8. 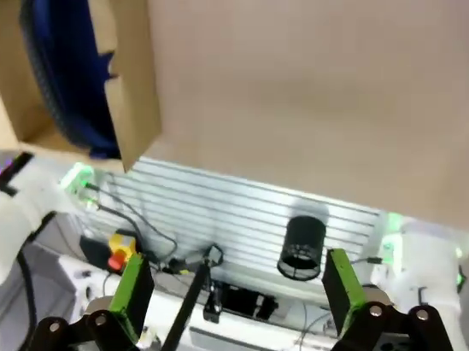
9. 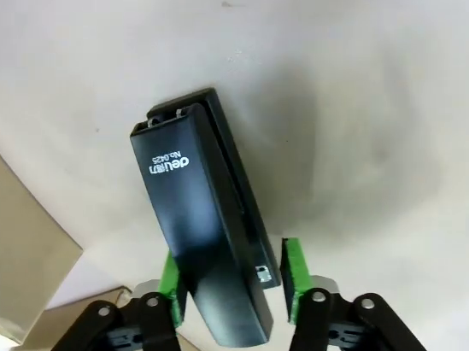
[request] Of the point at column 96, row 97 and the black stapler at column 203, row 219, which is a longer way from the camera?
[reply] point at column 96, row 97
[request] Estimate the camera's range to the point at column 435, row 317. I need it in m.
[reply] 0.185
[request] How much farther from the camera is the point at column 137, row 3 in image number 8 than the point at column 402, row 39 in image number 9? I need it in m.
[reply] 0.147
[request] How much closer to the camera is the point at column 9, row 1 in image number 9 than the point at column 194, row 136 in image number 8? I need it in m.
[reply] 0.250
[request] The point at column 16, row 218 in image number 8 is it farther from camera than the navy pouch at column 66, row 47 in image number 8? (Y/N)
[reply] Y
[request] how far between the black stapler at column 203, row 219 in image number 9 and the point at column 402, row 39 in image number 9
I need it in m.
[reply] 0.108
